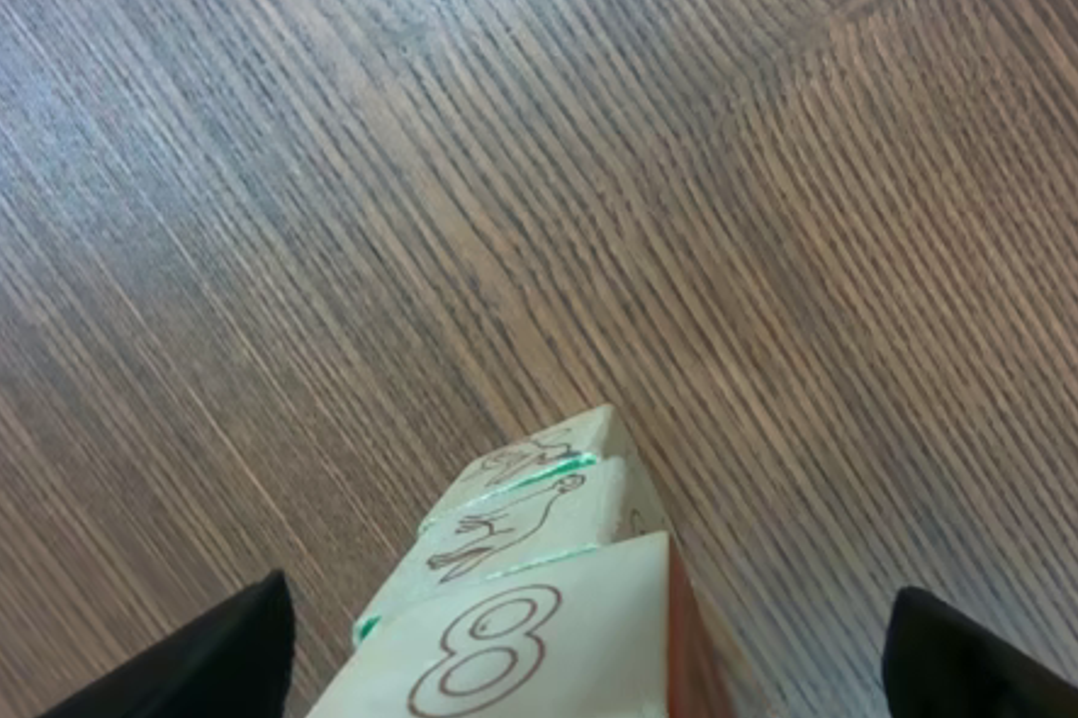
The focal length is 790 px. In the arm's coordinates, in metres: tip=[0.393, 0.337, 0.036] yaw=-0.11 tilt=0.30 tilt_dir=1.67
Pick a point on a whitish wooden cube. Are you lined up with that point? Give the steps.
Whitish wooden cube: at (539, 675)
Where the gripper would land: (606, 495)
Gap right in the picture ≈ -0.001 m
Gap up in the picture ≈ 0.016 m, after correcting for the viewing angle (in raw pixels, the point is below the landing spot)
Picture right, in the arm's axes = (cos(yaw), sin(yaw)) = (cos(-0.11), sin(-0.11)) = (0.994, -0.110)
Picture up, in the arm's axes = (-sin(yaw), cos(yaw)) = (0.110, 0.994)
Move = gap right * picture right + gap up * picture up = -0.001 * (0.994, -0.110) + 0.016 * (0.110, 0.994) = (0.001, 0.016) m
New position = tip + move = (0.393, 0.337) + (0.001, 0.016) = (0.394, 0.353) m
Distance to move = sqrt(0.001^2 + 0.016^2) = 0.016 m
Lined up (within 0.02 m)? 0.016 < 0.02, so yes
